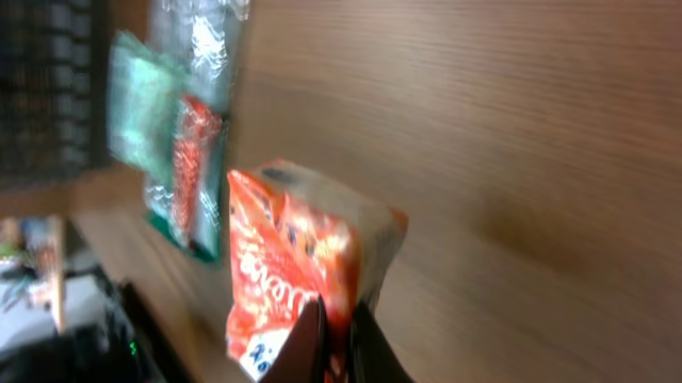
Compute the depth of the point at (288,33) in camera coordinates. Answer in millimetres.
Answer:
About 225 millimetres.
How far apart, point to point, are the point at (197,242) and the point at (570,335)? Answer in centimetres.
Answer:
roughly 29.5 centimetres
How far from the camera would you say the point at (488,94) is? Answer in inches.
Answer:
Close to 5.7 inches.
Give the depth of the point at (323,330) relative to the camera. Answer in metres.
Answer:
It's 0.076 metres away.
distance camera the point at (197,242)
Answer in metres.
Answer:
It's 0.326 metres away.
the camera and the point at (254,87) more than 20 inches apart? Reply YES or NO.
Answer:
NO
